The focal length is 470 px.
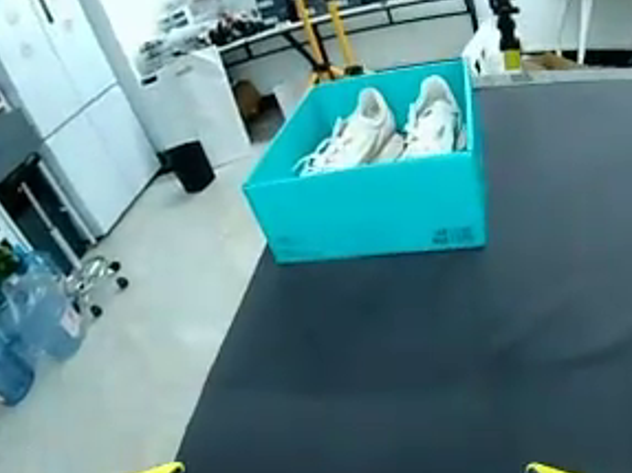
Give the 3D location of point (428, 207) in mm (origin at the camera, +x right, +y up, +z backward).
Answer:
(136, 36, -555)

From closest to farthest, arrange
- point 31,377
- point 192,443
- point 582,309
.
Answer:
point 582,309, point 192,443, point 31,377

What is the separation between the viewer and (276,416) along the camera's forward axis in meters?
0.47

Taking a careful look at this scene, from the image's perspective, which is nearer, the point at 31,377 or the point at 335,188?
the point at 335,188

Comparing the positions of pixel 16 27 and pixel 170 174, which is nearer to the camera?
pixel 16 27

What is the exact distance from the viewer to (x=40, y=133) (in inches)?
98.08

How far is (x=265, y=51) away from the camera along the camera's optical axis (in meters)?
3.40

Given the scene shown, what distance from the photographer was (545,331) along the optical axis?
0.44m

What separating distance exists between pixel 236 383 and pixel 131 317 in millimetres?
1785

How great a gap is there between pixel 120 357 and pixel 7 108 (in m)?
1.76

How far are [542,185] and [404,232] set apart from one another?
240mm

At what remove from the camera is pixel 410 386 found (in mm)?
447

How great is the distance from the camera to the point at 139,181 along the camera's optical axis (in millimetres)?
3290

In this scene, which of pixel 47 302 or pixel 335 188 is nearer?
pixel 335 188

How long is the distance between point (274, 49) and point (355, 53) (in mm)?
616

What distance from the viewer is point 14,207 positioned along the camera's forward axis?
2377 millimetres

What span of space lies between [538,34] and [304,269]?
2.99 meters

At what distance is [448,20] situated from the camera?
295.5 cm

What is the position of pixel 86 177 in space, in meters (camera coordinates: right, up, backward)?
(-1.527, 0.432, -2.831)

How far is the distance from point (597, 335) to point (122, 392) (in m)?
1.79

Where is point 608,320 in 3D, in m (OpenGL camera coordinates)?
(0.312, -0.082, -0.420)

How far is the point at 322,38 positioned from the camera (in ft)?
10.53

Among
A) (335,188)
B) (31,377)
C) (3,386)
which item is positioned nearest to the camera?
(335,188)
